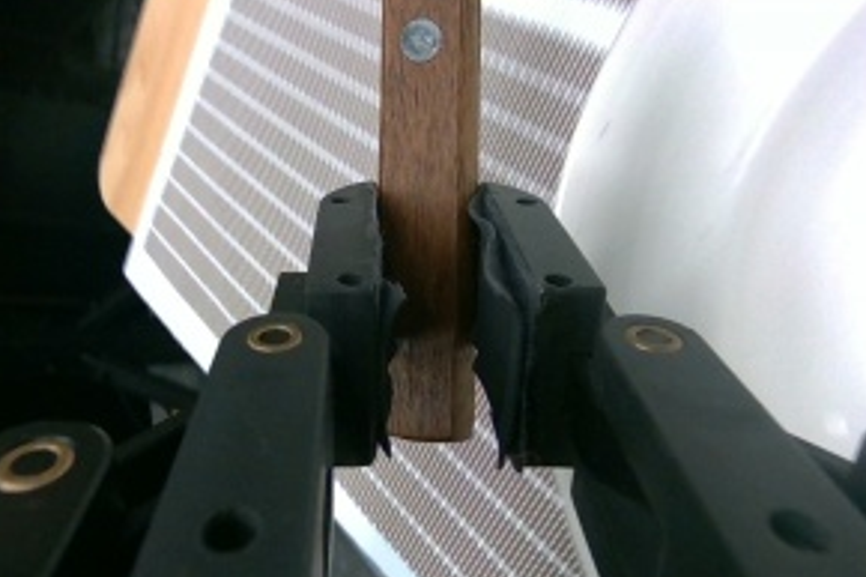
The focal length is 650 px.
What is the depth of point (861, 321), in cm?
11.4
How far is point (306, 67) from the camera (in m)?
0.235
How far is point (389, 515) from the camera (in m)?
0.200
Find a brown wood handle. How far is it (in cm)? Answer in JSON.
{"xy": [431, 100], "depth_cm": 10.9}
